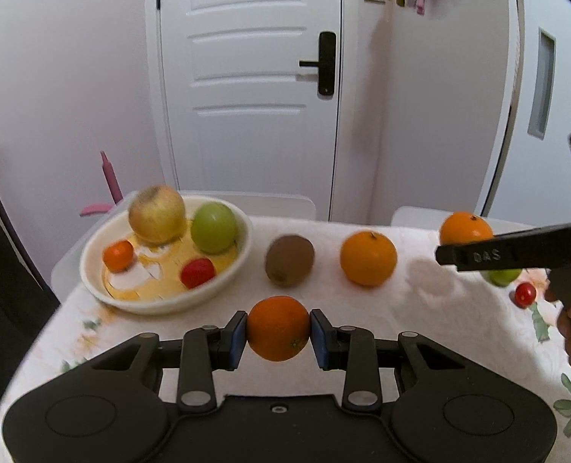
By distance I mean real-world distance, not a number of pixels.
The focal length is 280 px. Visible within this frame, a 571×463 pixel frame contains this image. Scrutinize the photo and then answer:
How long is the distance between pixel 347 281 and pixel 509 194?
0.375 meters

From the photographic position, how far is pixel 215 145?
1.241m

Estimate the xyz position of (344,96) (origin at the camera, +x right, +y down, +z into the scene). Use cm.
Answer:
(24.5, -56.2, 105.7)

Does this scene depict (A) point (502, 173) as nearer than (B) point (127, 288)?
No

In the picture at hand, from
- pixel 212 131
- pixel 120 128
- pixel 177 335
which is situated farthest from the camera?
pixel 212 131

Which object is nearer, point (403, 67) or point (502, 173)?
point (502, 173)

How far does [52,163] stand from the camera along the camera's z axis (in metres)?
0.610

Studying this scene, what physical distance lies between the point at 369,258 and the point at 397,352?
18.1 cm

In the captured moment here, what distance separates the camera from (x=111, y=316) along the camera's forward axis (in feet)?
0.777

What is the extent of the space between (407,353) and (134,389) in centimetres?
8.2

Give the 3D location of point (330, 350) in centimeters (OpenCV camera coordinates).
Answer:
(1.7, 4.4, 9.8)

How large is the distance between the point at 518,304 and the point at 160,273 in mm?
431

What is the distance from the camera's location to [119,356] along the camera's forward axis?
0.076 metres

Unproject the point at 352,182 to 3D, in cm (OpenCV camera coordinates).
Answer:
(31.2, -22.8, 127.6)

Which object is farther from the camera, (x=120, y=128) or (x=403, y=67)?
(x=120, y=128)

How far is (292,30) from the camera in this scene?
0.928 meters

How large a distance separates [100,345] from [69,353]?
0.036 meters

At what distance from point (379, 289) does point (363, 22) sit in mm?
1096

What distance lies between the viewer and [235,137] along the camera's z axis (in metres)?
1.212

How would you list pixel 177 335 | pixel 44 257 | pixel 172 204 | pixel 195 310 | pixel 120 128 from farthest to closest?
pixel 120 128 > pixel 44 257 > pixel 172 204 > pixel 195 310 > pixel 177 335

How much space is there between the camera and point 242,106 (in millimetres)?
1130

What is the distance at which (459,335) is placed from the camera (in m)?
0.227

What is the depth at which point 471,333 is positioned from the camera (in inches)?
8.98
